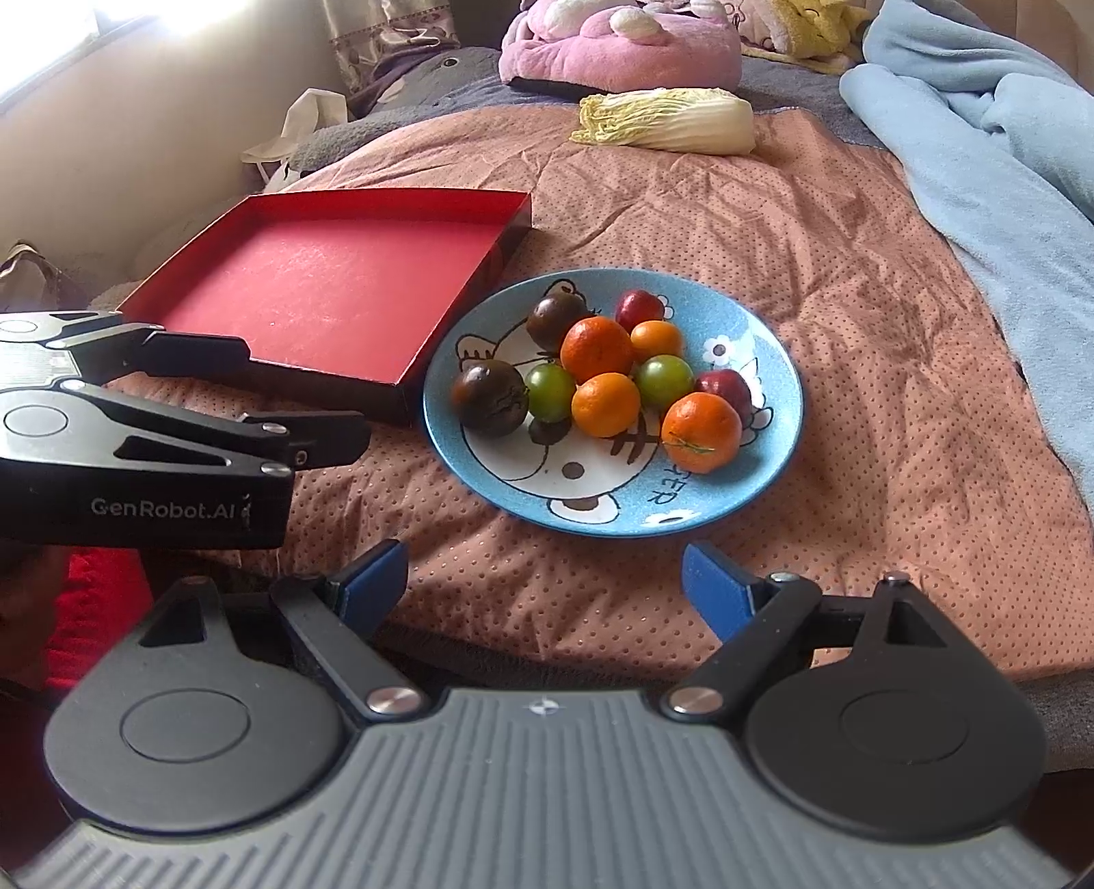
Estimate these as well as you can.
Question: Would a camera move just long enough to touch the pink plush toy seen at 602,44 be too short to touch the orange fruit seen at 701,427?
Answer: no

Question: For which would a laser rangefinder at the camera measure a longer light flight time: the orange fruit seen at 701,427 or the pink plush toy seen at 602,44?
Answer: the pink plush toy

